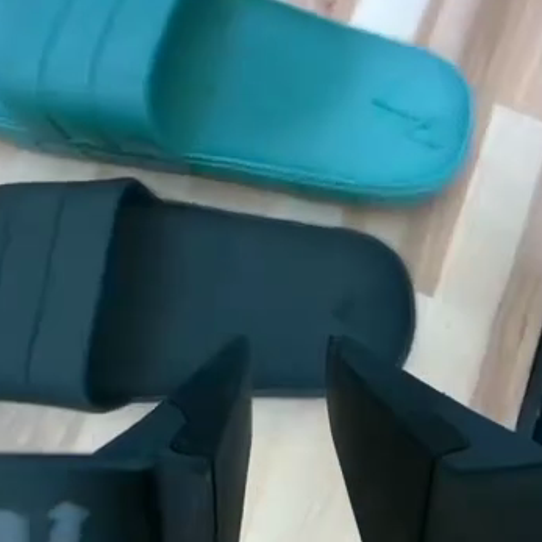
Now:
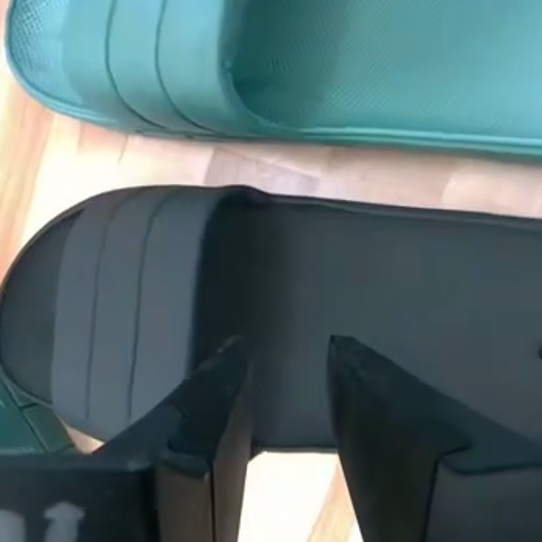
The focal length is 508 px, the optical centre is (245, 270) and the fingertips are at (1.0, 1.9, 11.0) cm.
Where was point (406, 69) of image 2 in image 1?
[250, 124]
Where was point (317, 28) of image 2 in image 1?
[196, 89]
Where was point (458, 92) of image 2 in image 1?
[278, 142]
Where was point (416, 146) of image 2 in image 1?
[254, 174]
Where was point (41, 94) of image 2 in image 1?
out of view
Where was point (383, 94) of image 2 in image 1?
[231, 137]
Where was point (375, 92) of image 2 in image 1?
[226, 135]
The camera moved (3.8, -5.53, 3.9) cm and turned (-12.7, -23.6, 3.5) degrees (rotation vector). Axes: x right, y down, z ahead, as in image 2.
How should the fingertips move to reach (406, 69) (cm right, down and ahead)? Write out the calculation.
Same point in image 1: (250, 124)
Lens distortion: small
With the camera's turn undone = (250, 124) rotated by (12.7, 23.6, -3.5) degrees = (471, -39)
Shift in y = -39 - 69 = -108 px
Pixels from centre = -39 - 270 = -309 px
Depth = (focal length × move down - pixels from centre × move ahead) / shift = (508 × (-5.53) - (-309) × 3.9) / (-108) = (-2809.24 - (-1205.1)) / (-108) = -1604.14 / (-108) = 14.9 cm
Right of the camera = (x - centre x) × depth / focal length = (406 - 245) × 14.9 / 508 = 4.7 cm
Down from the camera = (y - centre y) × depth / focal length = (69 - 270) × 14.9 / 508 = -5.9 cm
From the fingertips = (right, down, depth) - fingertips = (4.7, -5.9, 14.9) - (1.0, 1.9, 11.0) = (3.7, -7.8, 3.9) cm
Between the fingers? no
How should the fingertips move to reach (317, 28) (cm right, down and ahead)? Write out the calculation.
Same point in image 1: (196, 89)
Lens distortion: small
With the camera's turn undone = (196, 89) rotated by (12.7, 23.6, -3.5) degrees = (402, -68)
Shift in y = -68 - 28 = -96 px
Pixels from centre = -68 - 270 = -338 px
Depth = (focal length × move down - pixels from centre × move ahead) / shift = (508 × (-5.53) - (-338) × 3.9) / (-96) = (-2809.24 - (-1318.2)) / (-96) = -1491.04 / (-96) = 15.5 cm
Right of the camera = (x - centre x) × depth / focal length = (317 - 245) × 15.5 / 508 = 2.2 cm
Down from the camera = (y - centre y) × depth / focal length = (28 - 270) × 15.5 / 508 = -7.4 cm
From the fingertips = (right, down, depth) - fingertips = (2.2, -7.4, 15.5) - (1.0, 1.9, 11.0) = (1.2, -9.3, 4.5) cm
Between the fingers? no
